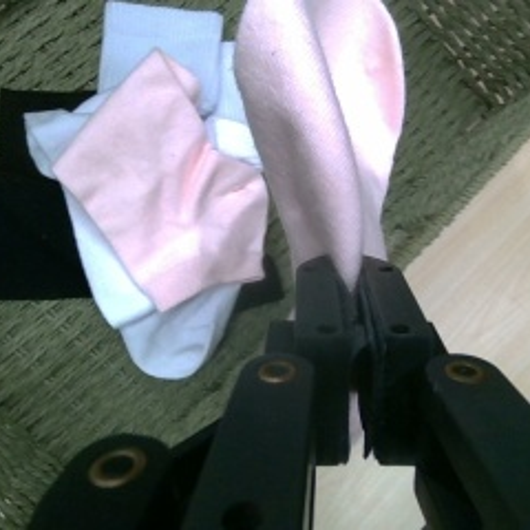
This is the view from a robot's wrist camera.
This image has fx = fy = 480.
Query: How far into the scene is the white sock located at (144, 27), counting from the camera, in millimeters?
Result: The white sock located at (144, 27) sits about 286 mm away.
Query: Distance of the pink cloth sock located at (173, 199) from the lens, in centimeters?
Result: It's about 25.7 cm away.
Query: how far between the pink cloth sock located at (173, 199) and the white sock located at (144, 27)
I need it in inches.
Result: About 4.5 in apart.
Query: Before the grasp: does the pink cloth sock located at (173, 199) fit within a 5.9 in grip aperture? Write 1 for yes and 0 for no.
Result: 1
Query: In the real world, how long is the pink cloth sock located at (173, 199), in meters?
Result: It's 0.116 m long.
